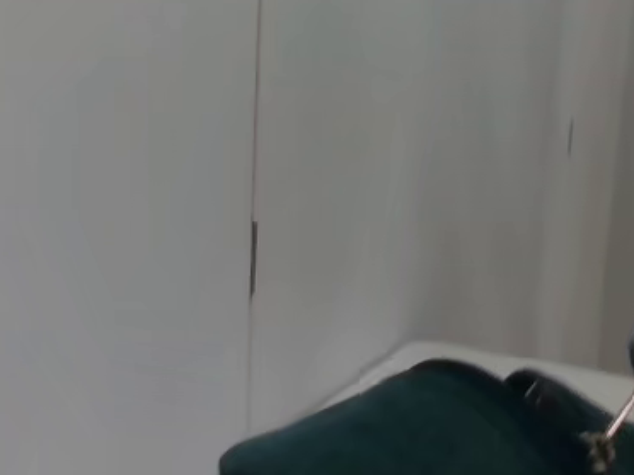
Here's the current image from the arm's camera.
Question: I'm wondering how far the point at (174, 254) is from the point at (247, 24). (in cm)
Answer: About 12.4 cm

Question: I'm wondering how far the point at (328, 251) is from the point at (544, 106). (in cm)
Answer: About 51.6 cm

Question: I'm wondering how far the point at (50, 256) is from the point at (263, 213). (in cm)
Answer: About 17.6 cm

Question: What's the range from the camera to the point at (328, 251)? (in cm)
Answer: About 66.4 cm

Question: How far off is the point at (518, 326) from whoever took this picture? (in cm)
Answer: About 115.8 cm

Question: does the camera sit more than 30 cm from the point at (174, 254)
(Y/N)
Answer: Y

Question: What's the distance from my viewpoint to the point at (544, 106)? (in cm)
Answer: About 109.9 cm

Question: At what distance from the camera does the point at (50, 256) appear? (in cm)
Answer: About 42.1 cm

